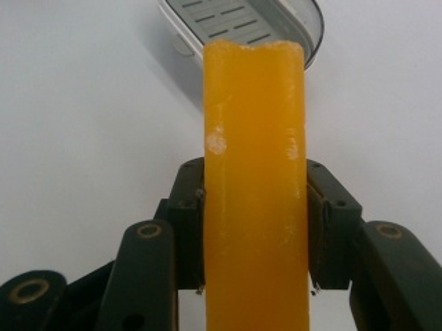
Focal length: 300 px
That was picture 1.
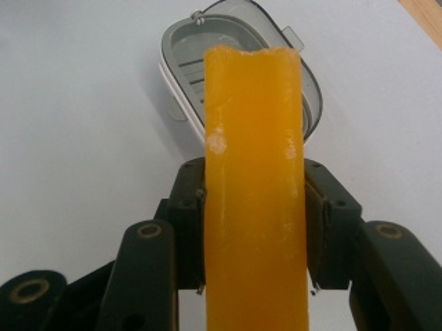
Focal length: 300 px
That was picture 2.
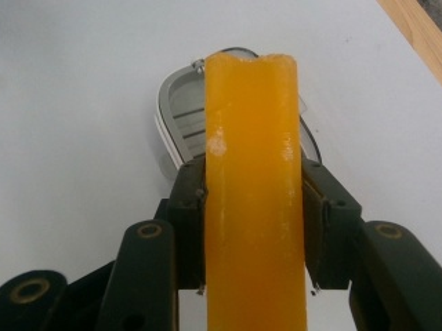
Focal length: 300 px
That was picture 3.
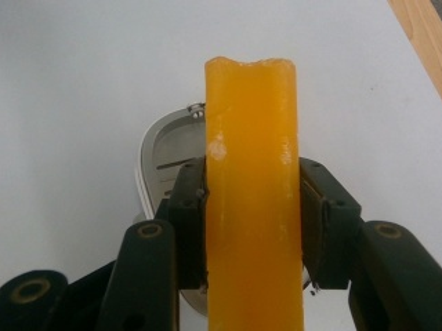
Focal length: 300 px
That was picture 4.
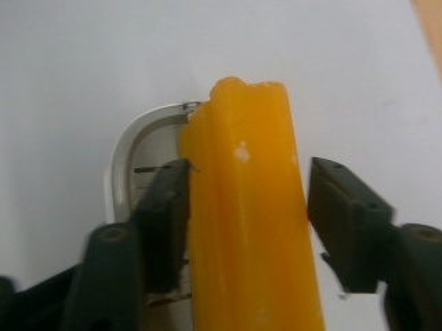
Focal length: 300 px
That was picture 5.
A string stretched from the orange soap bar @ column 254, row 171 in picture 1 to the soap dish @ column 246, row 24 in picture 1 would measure 16 cm.
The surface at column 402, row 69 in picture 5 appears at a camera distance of 23 cm.
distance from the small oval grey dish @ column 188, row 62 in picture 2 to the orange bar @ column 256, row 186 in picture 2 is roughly 16 cm
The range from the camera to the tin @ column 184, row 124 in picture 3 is 20 cm.
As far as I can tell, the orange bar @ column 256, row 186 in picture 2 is 9 cm from the camera.
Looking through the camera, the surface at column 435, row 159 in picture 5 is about 22 cm away.
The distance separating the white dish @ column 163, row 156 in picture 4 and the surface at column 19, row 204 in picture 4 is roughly 12 cm.
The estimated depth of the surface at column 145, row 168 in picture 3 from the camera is 24 cm.
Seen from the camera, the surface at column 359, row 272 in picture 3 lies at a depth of 7 cm.
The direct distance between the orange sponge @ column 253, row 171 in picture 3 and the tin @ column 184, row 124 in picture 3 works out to 12 cm.
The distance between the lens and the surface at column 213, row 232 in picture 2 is 9 cm.
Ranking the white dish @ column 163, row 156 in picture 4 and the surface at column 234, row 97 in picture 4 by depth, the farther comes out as the white dish @ column 163, row 156 in picture 4.
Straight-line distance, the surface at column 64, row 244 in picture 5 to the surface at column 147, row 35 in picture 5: 15 cm.
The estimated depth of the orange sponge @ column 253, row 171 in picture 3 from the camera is 9 cm.
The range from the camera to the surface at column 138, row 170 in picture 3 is 24 cm.
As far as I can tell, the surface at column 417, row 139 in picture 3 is 25 cm from the camera.
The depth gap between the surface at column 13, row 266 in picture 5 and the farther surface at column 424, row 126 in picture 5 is 5 cm.
